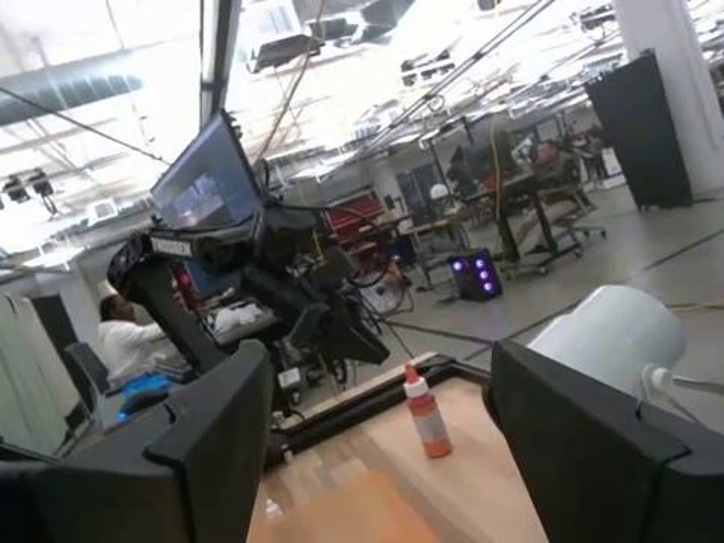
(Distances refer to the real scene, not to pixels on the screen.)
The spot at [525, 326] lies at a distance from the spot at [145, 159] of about 3.7 m.
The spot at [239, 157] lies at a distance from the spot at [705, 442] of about 1.2 m.
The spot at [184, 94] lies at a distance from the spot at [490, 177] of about 3.1 m.
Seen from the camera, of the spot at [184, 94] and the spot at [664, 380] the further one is the spot at [184, 94].
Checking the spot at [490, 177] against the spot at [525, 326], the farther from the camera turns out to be the spot at [490, 177].
